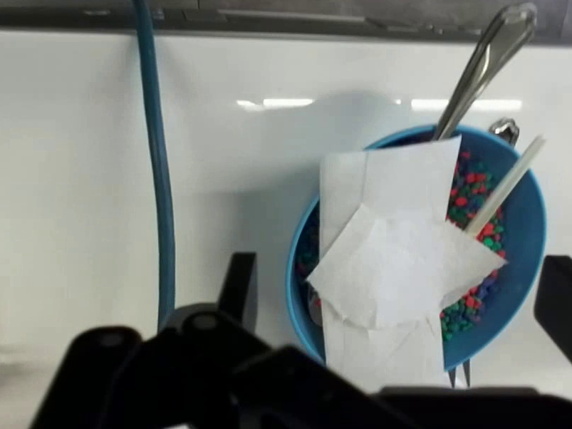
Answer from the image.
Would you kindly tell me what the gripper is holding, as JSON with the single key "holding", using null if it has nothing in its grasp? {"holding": null}
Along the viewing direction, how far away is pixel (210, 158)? roughly 12.8 inches
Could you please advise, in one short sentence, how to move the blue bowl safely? Please keep it upright and level so that nothing inside spills out.
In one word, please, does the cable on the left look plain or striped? Plain
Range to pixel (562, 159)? roughly 15.6 inches
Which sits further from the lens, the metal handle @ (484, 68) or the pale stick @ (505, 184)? the pale stick
